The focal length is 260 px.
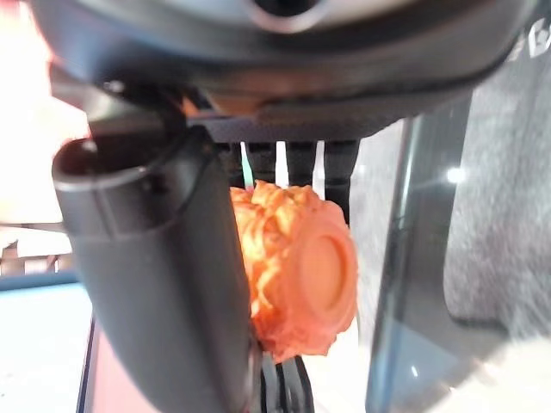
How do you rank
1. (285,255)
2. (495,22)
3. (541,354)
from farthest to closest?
1. (541,354)
2. (285,255)
3. (495,22)

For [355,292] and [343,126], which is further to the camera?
[355,292]

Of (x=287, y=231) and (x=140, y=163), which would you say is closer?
(x=140, y=163)

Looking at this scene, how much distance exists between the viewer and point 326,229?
112 millimetres

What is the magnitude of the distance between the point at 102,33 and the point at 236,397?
0.275 ft

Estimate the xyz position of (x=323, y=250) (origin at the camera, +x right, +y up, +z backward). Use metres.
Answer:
(0.021, -0.016, -0.112)

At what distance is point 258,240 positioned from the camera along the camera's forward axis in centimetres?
9.8

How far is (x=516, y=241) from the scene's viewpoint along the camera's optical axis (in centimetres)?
20.9

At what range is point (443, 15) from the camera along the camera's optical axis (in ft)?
0.129

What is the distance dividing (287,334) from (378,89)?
85 millimetres

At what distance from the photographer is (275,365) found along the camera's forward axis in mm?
120

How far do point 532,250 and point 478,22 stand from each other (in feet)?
0.786

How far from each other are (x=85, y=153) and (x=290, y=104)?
4.0 cm

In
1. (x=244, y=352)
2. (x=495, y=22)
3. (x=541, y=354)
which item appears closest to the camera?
(x=495, y=22)

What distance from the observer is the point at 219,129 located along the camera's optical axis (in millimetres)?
82

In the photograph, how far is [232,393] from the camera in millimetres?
67

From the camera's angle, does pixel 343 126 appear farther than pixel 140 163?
Yes

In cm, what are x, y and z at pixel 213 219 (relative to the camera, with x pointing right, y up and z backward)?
(-1.2, -0.1, -5.2)

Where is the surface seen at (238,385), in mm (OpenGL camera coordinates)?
(-10, -46, -69)

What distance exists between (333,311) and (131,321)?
84mm

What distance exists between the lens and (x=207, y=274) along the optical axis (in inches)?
2.06

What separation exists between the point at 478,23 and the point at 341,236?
3.42 inches

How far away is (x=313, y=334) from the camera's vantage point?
0.344 ft
